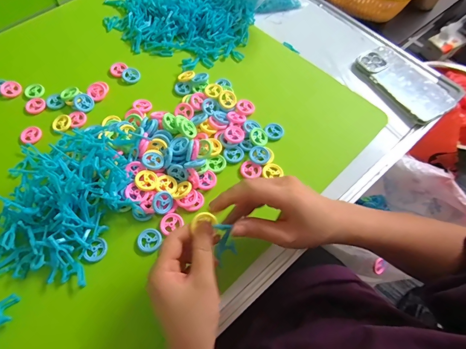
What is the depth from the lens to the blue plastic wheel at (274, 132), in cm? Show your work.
Opposite edges: (264, 131), (284, 131)
Actual size across the view ≈ 3.1 cm
Size in the image = 284 - 264 = 20 px
Focal length ≈ 300 px
Distance = focal length * actual size / size in the image = 300 * 3.1 / 20 = 46.5 cm
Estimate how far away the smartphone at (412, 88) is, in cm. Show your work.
Opposite edges: (367, 50), (443, 114)
Actual size across the view ≈ 17.3 cm
Size in the image = sqrt((443 - 367)^2 + (114 - 50)^2) = 99 px
Distance = focal length * actual size / size in the image = 300 * 17.3 / 99 = 52.4 cm
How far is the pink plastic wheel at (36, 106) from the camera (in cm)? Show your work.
Opposite edges: (24, 106), (46, 106)
Actual size across the view ≈ 3.4 cm
Size in the image = 46 - 24 = 22 px
Distance = focal length * actual size / size in the image = 300 * 3.4 / 22 = 46.4 cm
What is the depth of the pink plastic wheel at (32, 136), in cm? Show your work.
Opposite edges: (19, 135), (42, 135)
Actual size across the view ≈ 3.4 cm
Size in the image = 42 - 19 = 23 px
Distance = focal length * actual size / size in the image = 300 * 3.4 / 23 = 44.3 cm
